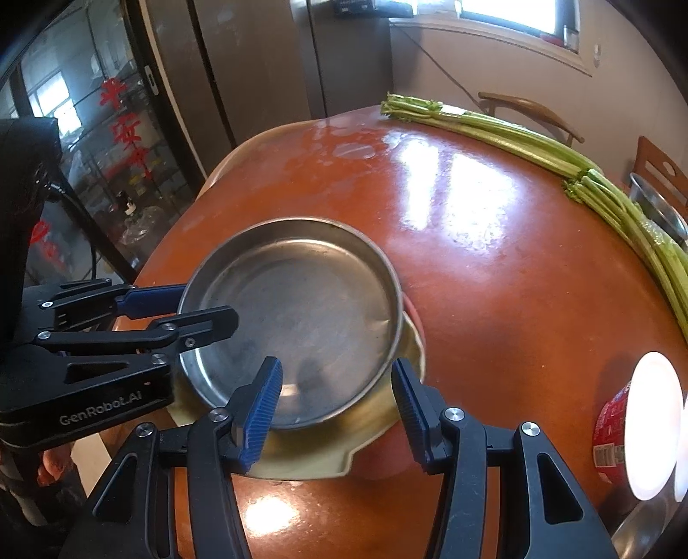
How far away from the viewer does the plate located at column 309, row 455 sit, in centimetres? 11cm.
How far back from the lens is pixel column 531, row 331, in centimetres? 17cm.
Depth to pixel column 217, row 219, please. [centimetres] 28cm.
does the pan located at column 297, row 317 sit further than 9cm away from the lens Yes.
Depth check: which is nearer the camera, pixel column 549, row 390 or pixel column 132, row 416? Pixel column 132, row 416.
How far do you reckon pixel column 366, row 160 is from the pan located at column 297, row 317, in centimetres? 26cm.
